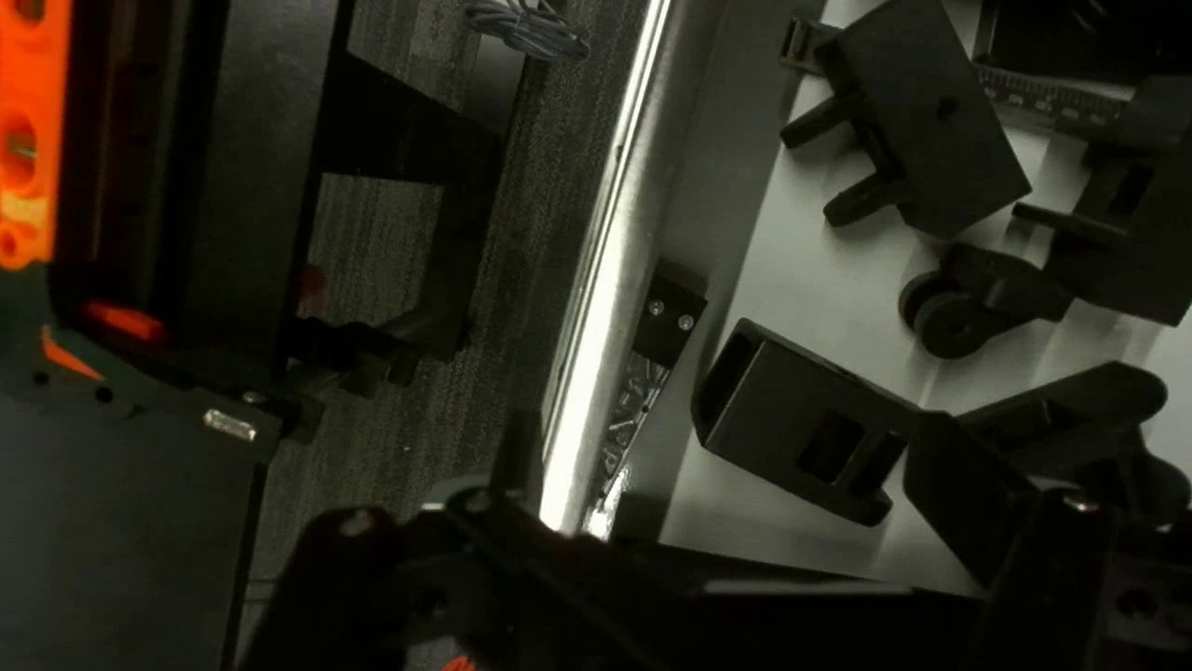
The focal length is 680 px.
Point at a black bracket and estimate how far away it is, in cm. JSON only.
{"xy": [966, 301], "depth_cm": 23.8}
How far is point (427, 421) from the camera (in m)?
1.156
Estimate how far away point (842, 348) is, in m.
0.272
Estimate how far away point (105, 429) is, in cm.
29.1
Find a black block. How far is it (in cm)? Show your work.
Position in the image: (796, 420)
Edges: (708, 374), (890, 468)
Size in pixels = √((890 − 708)² + (468 − 374)²) = 205 px
Real size ≈ 7.1 cm
Depth = focal length × real size ÷ size in pixels = 680 × 7.1 ÷ 205 = 23.6 cm
